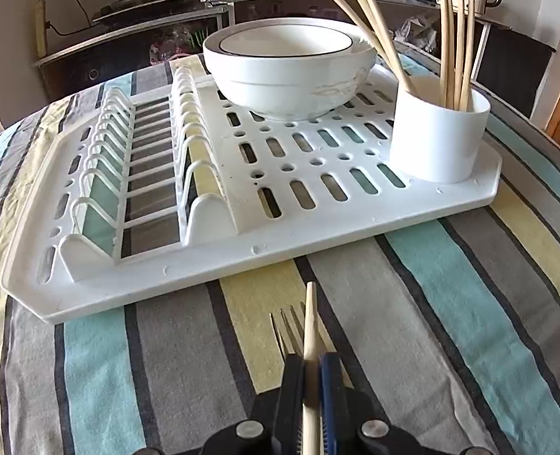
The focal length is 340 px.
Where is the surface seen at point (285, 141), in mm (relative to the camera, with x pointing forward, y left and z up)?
(272, -4, 71)

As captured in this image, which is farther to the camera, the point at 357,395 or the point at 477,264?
the point at 477,264

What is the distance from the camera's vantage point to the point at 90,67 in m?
1.075

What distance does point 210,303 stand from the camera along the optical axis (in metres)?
0.175

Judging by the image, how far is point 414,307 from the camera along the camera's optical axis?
6.58 inches

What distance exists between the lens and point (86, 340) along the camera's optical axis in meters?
0.161

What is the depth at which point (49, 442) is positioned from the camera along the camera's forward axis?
0.386 ft

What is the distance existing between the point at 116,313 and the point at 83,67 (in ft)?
4.389

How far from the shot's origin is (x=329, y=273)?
0.185 meters

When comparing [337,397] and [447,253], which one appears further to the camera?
[447,253]

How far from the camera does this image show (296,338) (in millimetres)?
159

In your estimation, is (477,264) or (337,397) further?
(477,264)

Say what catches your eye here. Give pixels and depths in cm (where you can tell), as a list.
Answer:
- white bowl (290, 64): 22.1 cm
- wooden chopstick (309, 333)
- white utensil cup (438, 133): 19.7 cm
- white dish rack (205, 249): 18.7 cm

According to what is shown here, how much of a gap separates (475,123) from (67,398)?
0.294 meters

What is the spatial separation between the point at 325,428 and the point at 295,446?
10 millimetres

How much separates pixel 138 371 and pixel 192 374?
3.0 centimetres

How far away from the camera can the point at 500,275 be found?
17.9 cm

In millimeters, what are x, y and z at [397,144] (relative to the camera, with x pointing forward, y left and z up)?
(234, -85, 64)
